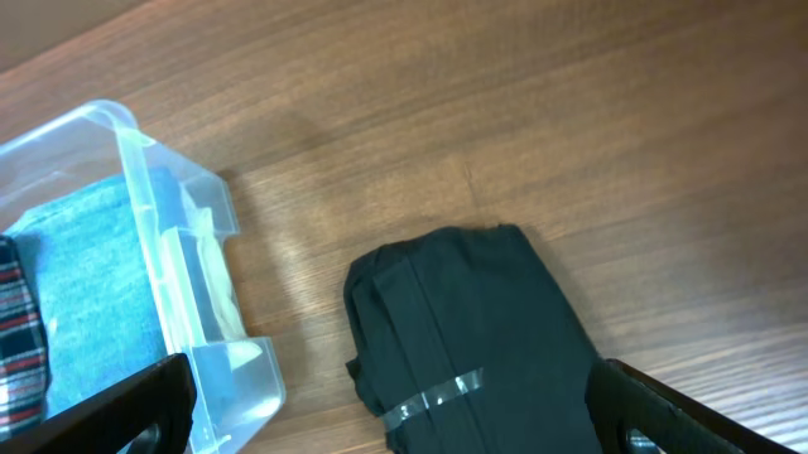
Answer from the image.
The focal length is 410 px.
[INFO] the dark garment at [458, 308] lateral position vs fingertips: Right by 4.3 cm.
[INFO] approach-axis distance from fingertips to the dark garment at [458, 308]: 18.5 cm.
